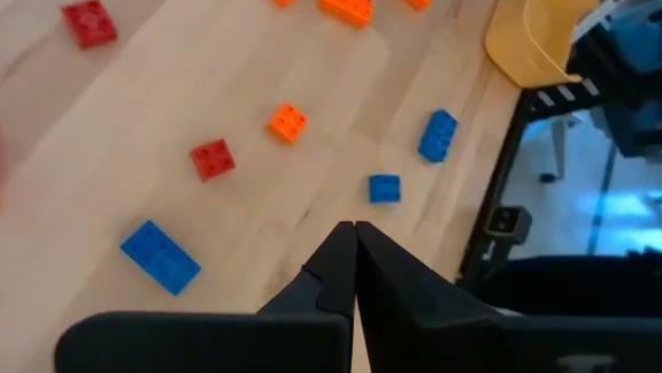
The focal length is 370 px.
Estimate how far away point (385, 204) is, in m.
0.456
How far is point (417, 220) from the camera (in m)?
0.478
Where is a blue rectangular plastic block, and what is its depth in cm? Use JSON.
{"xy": [148, 246], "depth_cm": 31.4}
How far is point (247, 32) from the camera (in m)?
0.395
